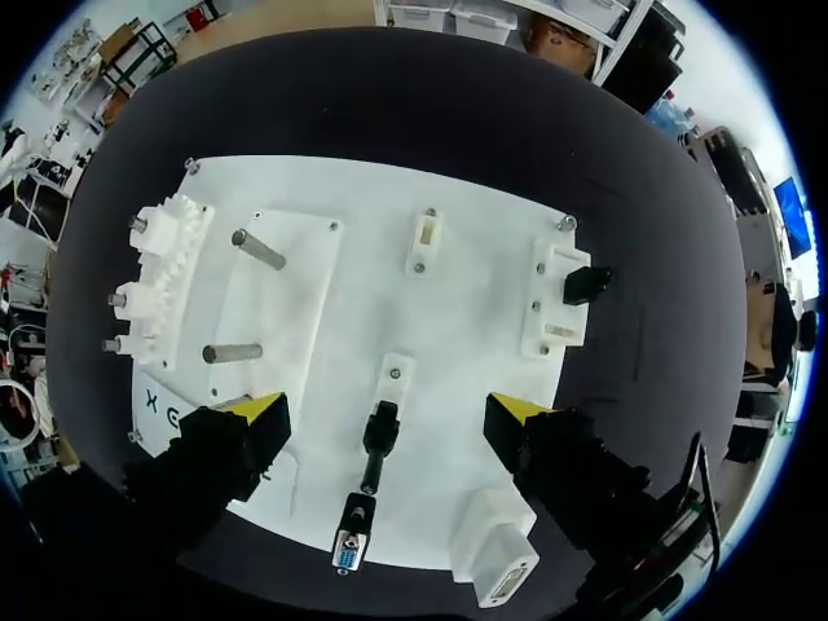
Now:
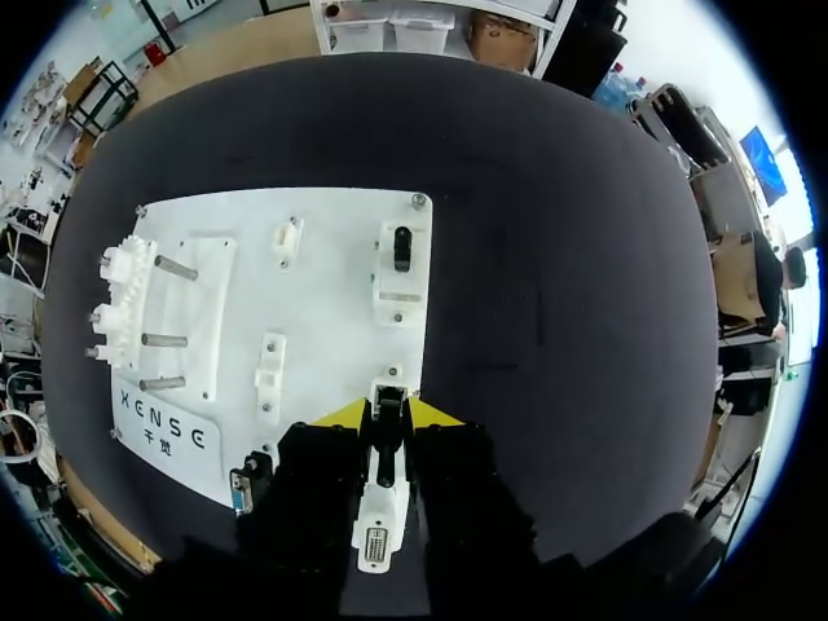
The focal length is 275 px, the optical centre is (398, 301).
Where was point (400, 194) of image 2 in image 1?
[545, 209]
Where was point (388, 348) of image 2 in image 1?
[530, 381]
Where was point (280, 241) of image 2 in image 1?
[424, 238]
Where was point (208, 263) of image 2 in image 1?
[303, 248]
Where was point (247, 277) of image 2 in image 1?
[362, 276]
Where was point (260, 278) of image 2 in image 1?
[382, 280]
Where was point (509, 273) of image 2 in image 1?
[624, 310]
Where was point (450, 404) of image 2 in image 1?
hidden
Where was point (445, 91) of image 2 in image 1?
[564, 103]
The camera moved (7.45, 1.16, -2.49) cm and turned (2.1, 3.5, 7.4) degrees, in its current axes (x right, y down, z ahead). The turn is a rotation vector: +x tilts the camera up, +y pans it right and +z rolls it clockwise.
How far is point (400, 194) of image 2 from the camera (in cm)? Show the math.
Match in image 1: (545, 209)
Lens distortion: too large to triangulate
Depth ~ 18.0 cm
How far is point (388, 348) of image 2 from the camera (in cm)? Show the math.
Match in image 1: (530, 381)
Lens distortion: too large to triangulate
Depth ~ 16.2 cm
